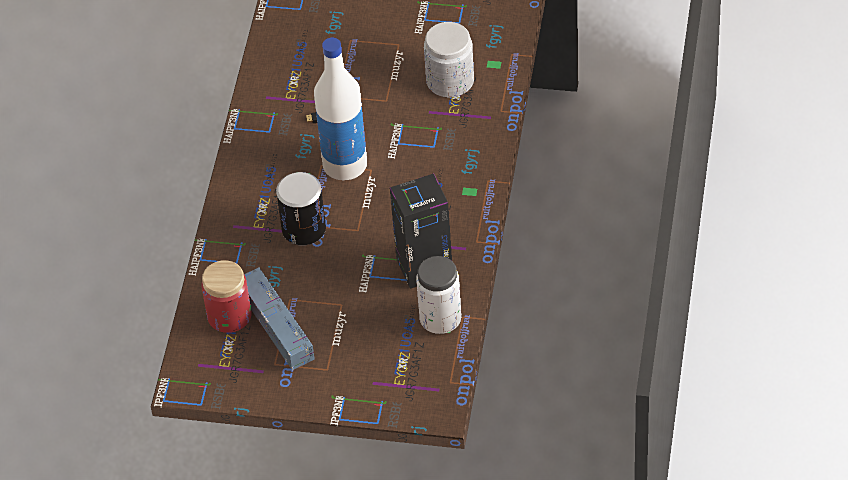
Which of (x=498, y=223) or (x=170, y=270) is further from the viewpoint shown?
(x=170, y=270)

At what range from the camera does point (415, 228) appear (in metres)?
4.537

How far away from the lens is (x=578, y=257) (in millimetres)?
5512

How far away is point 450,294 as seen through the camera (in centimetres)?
451.5

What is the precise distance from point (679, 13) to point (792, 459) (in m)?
1.120

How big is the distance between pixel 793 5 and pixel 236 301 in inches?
71.06

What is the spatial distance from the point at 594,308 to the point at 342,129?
92.4cm

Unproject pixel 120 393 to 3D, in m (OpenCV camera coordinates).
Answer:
(-0.573, 0.290, 5.366)

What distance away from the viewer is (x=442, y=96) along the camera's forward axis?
16.069ft

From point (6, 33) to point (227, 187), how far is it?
51.61 inches

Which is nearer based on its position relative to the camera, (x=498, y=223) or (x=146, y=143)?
(x=498, y=223)

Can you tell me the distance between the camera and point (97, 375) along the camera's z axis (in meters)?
5.395

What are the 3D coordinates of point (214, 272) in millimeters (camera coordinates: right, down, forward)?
(-336, 52, 4556)

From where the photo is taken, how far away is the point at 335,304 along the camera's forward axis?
4642 mm

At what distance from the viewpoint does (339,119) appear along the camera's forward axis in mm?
4677

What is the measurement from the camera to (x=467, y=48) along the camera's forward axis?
15.852 feet

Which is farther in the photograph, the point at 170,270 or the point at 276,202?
the point at 170,270

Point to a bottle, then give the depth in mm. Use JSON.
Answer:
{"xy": [339, 117], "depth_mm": 4673}

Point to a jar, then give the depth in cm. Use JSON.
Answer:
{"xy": [438, 295], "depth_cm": 450.7}
